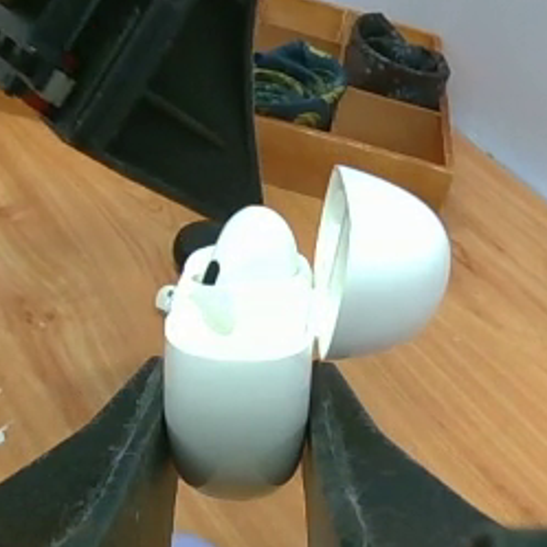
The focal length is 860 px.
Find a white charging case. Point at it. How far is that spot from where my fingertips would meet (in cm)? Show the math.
Where the fingertips would meet: at (242, 381), depth: about 14.9 cm
White charging case: at (244, 339), depth: about 11.1 cm
Ahead = object depth - fingertip depth = 11.1 - 14.9 = -3.8 cm
Right of the fingertips: about 0.2 cm
Down from the fingertips: about -1.0 cm
Distance = sqrt(ahead^2 + right^2 + down^2) = sqrt((-3.8)^2 + 0.2^2 + (-1.0)^2) = 3.9 cm
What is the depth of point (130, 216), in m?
0.538
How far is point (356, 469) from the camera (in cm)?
9.5
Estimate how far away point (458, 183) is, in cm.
68.3
